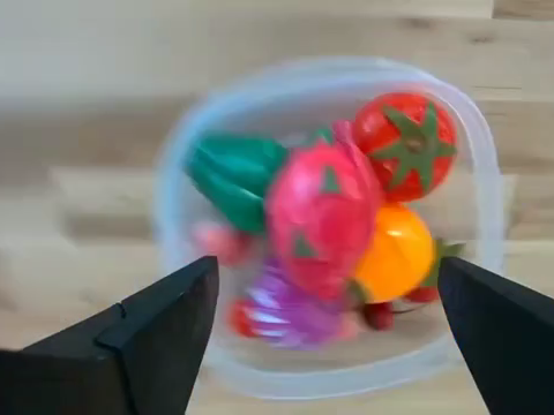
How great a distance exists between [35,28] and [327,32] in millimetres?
154

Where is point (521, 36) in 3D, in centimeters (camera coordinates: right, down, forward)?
(14.0, -9.8, 20.4)

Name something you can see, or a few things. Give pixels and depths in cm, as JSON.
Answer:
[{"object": "orange", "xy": [394, 254], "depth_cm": 18.1}, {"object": "pink dragon fruit", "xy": [321, 219], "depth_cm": 15.3}, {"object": "violet onion", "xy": [282, 311], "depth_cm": 19.4}, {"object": "green pepper", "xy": [233, 174], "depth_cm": 18.3}, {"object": "red tomato", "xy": [404, 145], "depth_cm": 16.8}]

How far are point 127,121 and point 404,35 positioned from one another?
0.163 meters

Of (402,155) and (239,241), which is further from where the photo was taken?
(239,241)

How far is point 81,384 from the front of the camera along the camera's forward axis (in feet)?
0.165

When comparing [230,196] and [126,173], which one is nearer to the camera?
[230,196]

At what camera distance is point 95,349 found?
58mm

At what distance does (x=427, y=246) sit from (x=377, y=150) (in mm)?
58

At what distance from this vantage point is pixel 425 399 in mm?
277

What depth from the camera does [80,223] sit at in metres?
0.235

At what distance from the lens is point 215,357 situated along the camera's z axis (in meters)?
0.263

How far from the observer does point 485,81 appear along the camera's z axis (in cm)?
21.1

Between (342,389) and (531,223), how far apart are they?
7.01 inches

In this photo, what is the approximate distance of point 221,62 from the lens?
209mm

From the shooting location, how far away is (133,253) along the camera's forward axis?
24.0 centimetres

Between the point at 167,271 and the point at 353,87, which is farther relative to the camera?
the point at 167,271

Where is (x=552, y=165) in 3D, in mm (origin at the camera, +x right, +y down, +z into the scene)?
(176, -27, 226)
